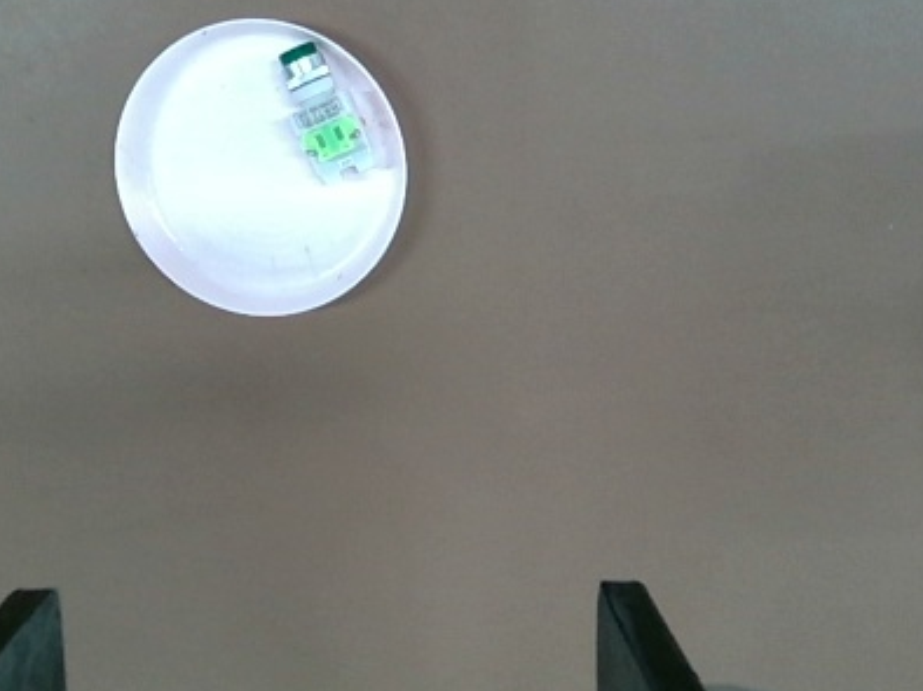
From the tips of the fingers, how far is it to the plate at (228, 204)?
Right now, the plate at (228, 204) is 442 mm from the gripper tips.
